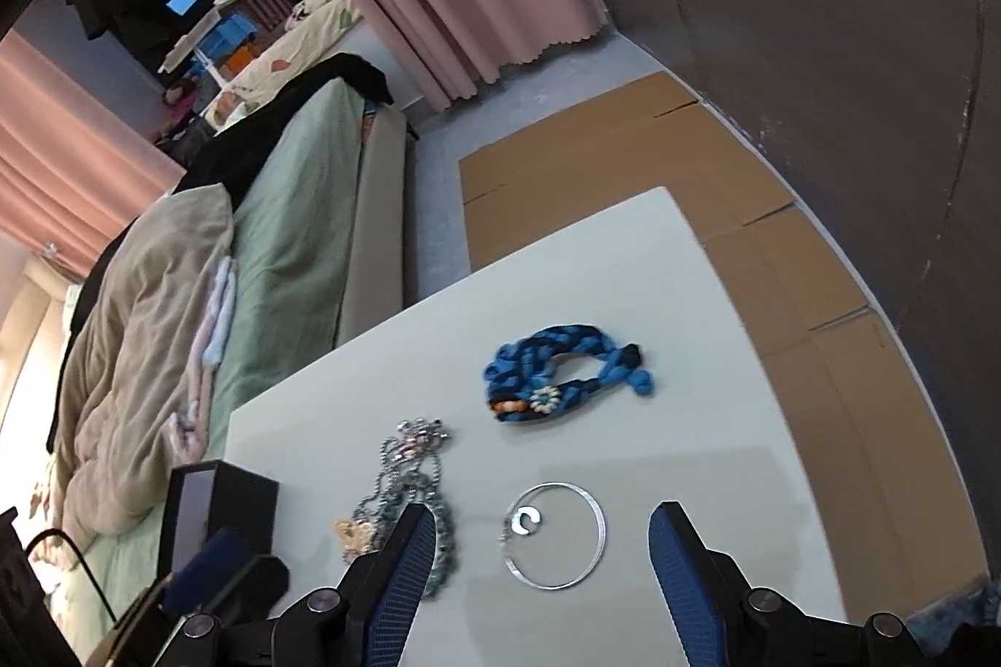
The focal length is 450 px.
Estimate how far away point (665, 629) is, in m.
0.167
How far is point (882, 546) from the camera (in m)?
0.456
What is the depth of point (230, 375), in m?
0.448
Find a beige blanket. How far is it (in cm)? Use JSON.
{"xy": [159, 309], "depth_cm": 49.4}
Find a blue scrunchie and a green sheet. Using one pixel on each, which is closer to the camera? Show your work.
Blue scrunchie: pixel (521, 391), depth: about 22.9 cm
Green sheet: pixel (294, 223), depth: about 62.0 cm
Comparison: 22.9 < 62.0
Closer: blue scrunchie
